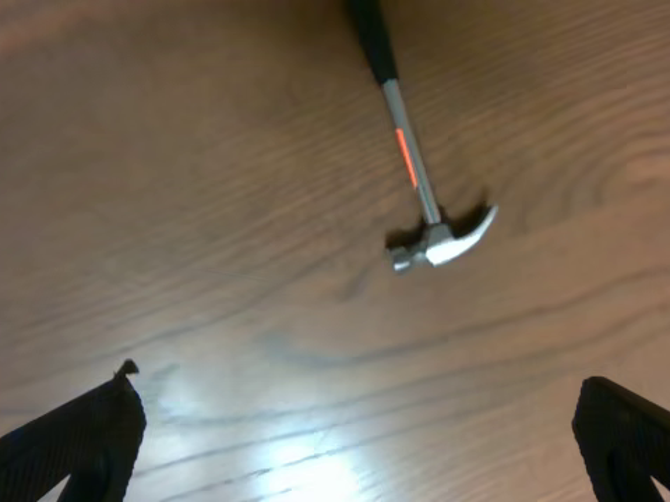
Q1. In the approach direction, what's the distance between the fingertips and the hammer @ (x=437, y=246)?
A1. The hammer @ (x=437, y=246) is 15.3 centimetres ahead.

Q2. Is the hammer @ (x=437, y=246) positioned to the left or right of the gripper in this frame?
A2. Hmm, right.

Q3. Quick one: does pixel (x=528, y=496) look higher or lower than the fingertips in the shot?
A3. In the shot, pixel (x=528, y=496) appears lower than the fingertips.

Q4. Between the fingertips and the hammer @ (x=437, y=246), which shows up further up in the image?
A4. In the image, the hammer @ (x=437, y=246) appears further up.

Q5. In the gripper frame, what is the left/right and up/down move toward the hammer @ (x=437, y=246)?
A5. You'd move 4.4 centimetres to the right and 2.9 centimetres down.

